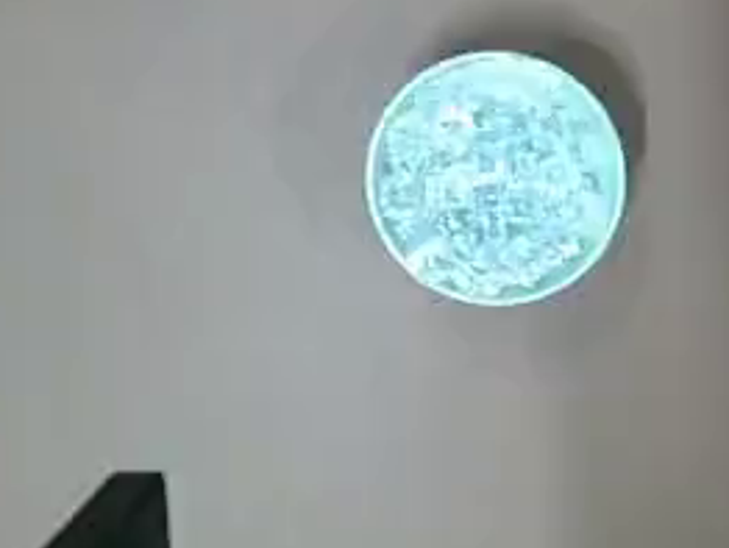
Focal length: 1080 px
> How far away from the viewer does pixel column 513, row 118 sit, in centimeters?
56.4 centimeters
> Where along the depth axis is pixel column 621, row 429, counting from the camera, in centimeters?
63.7 centimeters
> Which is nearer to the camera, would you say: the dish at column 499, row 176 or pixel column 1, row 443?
The dish at column 499, row 176
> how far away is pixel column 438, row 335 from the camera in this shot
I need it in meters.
0.643 meters
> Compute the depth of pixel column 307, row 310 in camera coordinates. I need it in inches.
25.7 inches
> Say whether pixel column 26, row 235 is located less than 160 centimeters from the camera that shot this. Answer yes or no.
Yes
